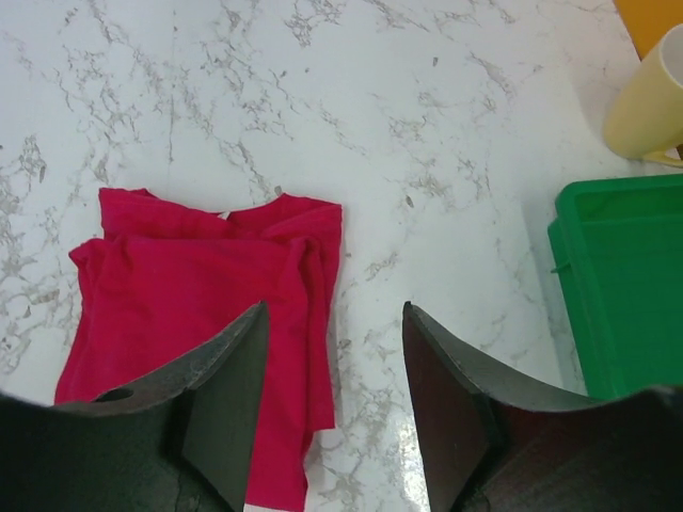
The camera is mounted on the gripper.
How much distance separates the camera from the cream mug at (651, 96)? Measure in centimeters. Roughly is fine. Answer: 35 centimeters
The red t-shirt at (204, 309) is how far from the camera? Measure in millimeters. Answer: 350 millimeters
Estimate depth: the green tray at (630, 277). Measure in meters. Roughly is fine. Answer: 0.37 meters
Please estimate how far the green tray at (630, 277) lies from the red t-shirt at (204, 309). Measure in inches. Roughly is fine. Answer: 15 inches
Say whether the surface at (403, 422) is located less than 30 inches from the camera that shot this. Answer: yep
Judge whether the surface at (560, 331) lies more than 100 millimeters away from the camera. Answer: yep
